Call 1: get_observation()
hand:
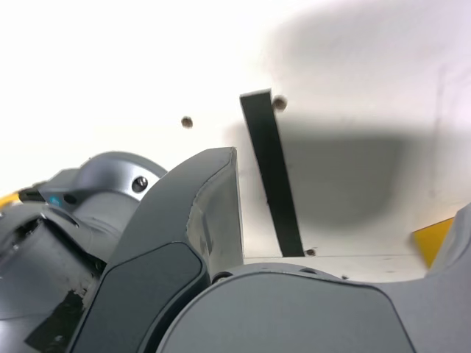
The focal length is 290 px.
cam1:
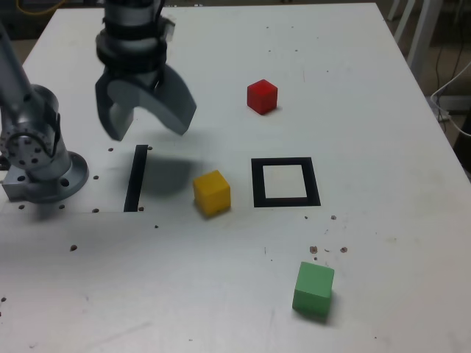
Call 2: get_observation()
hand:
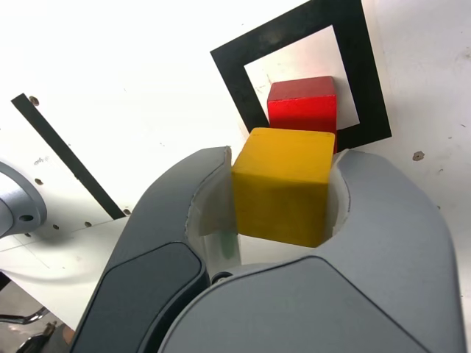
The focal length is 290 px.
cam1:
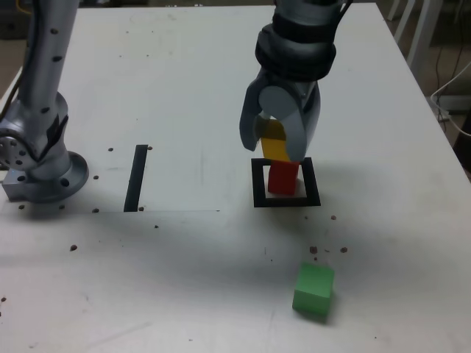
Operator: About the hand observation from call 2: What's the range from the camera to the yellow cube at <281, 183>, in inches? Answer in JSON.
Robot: {"estimate_in": 4.4}
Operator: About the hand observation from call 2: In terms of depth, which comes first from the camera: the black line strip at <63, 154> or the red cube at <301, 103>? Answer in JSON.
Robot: {"estimate": "red cube"}
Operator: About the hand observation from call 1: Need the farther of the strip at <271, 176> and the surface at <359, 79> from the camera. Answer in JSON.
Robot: {"estimate": "strip at <271, 176>"}
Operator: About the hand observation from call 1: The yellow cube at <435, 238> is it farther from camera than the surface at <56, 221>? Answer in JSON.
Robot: {"estimate": true}
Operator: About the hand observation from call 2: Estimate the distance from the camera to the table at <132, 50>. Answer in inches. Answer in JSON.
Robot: {"estimate_in": 8.3}
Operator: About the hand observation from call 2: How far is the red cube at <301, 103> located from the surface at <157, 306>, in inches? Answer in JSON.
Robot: {"estimate_in": 5.4}
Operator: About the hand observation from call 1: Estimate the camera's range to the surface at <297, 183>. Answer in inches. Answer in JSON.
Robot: {"estimate_in": 8.2}
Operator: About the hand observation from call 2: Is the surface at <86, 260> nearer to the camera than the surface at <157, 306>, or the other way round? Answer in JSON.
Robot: {"estimate": "surface at <157, 306>"}
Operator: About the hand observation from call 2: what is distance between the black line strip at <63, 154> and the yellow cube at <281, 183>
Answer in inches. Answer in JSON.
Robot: {"estimate_in": 10.0}
